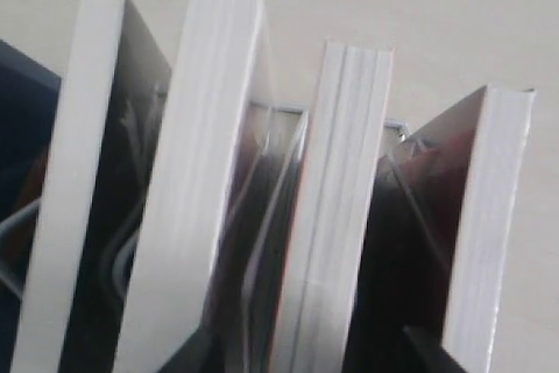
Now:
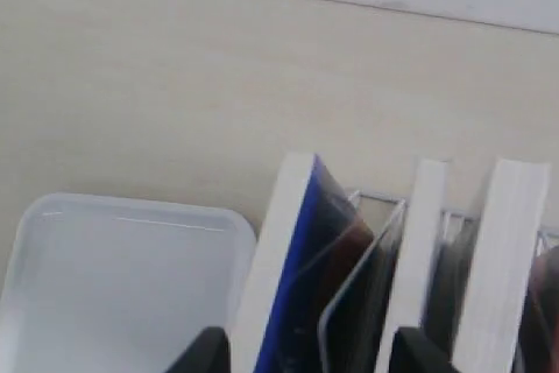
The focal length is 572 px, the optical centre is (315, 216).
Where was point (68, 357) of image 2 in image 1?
out of view
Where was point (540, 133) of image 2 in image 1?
[349, 6]
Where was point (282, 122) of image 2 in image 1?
[42, 5]
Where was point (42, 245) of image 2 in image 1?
out of view
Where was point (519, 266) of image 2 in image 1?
[222, 138]
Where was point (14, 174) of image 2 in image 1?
out of view
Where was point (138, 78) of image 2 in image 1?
out of view
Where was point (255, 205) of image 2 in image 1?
hidden
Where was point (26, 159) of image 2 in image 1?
out of view
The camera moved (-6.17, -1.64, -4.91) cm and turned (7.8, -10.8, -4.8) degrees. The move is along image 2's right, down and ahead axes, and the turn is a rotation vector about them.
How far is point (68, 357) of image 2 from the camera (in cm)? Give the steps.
Match in image 1: out of view, so can't triangulate
Estimated depth ≈ 42.8 cm
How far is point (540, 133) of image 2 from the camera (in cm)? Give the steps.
Match in image 1: (349, 6)
Lens distortion: small
Corrected for the turn = (349, 6) rotated by (-7.8, 10.8, 4.8) degrees = (471, 94)
Disparity in x = 471 - 540 = -69 px
Pixels from centre = 471 - 315 = 156 px
Depth = (focal length · move right - pixels from centre · move ahead) / disparity = (572 · (-6.17) - 156 · (-4.91)) / (-69) = (-3529.24 - (-765.96)) / (-69) = -2763.28 / (-69) = 40.0 cm
